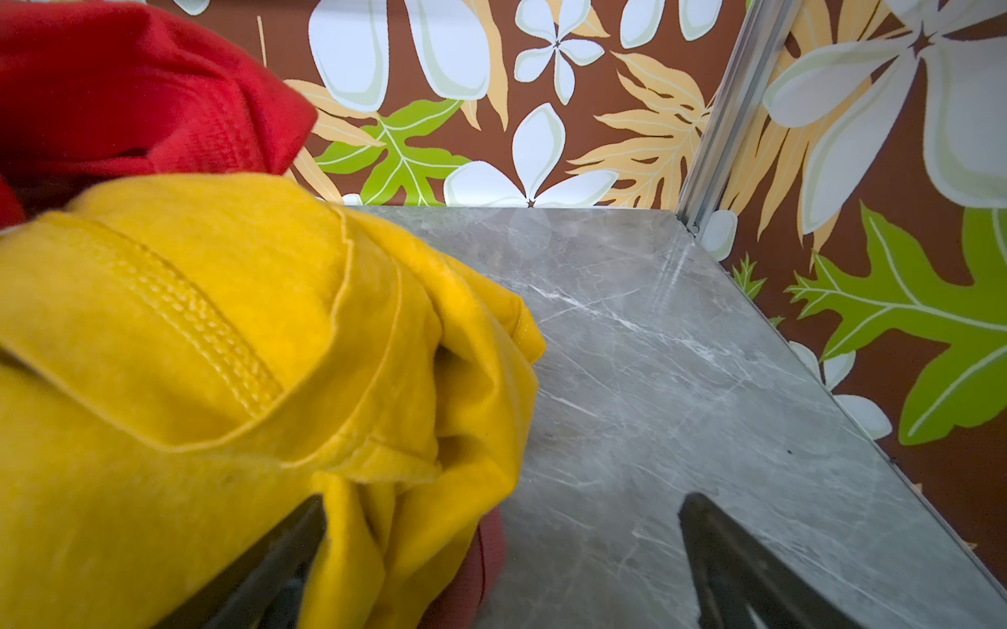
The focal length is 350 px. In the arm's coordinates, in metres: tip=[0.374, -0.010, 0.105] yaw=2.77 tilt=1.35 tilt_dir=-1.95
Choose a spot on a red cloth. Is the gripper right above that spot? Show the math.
Red cloth: pixel (131, 95)
Spot straight below the gripper: (491, 617)
Error right in the image ≈ -0.101 m
Error up in the image ≈ 0.066 m
Image right, in the arm's axes = (cos(yaw), sin(yaw)) = (cos(2.77), sin(2.77)) = (-0.932, 0.363)
Image up, in the arm's axes = (-sin(yaw), cos(yaw)) = (-0.363, -0.932)
Move = error right × image right + error up × image up = -0.101 × (-0.932, 0.363) + 0.066 × (-0.363, -0.932) = (0.070, -0.098) m
Goal = tip + move = (0.374, -0.010) + (0.070, -0.098) = (0.444, -0.108) m
Length of the move = √(0.070² + (-0.098)²) = 0.120 m
Lined up (within 0.02 m)? 0.120 ≥ 0.02, so no
